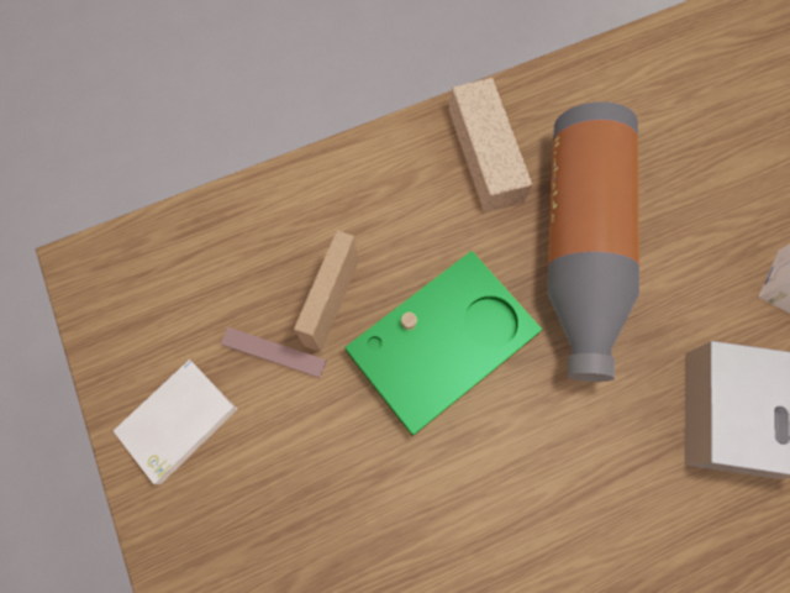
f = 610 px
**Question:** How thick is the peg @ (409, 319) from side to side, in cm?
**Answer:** 1.0 centimeters

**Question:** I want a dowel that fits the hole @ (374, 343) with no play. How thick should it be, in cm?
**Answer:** 1.0 centimeters

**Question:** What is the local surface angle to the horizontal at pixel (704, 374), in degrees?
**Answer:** 90°

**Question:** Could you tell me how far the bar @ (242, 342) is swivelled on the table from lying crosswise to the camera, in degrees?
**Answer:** 18°

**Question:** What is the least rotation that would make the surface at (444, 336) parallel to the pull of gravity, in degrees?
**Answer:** 90°

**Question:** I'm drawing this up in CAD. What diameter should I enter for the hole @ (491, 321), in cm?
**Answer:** 3.9 centimeters

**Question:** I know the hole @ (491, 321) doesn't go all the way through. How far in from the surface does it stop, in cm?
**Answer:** 1.0 centimeters

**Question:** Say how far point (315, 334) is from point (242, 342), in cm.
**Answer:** 7.0 centimeters

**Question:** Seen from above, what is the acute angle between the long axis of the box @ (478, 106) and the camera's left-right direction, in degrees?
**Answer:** 75°

